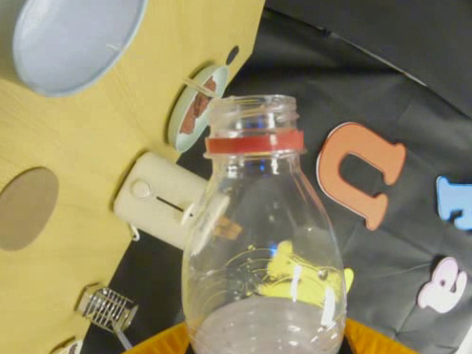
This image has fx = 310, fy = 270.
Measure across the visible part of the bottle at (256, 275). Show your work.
True size ≈ 5.7 cm
Opposite edges: (182, 275), (344, 275)
Size in the image = 344 - 182 = 162 px
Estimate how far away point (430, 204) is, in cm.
104.0
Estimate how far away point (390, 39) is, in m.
0.881
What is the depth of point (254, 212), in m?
0.097
